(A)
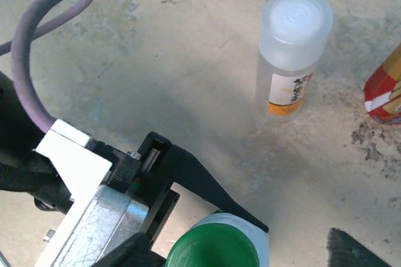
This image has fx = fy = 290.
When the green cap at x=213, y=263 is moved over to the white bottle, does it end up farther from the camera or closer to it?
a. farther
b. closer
a
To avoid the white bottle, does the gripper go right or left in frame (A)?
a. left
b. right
a
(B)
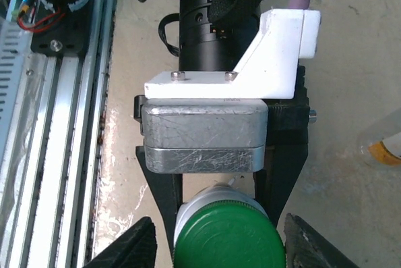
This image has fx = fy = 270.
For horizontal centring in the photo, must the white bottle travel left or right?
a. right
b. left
b
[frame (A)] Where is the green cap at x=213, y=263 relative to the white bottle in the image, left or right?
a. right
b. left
b
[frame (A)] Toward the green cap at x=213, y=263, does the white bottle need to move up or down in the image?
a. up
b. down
b
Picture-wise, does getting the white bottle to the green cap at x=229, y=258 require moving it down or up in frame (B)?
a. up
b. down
b
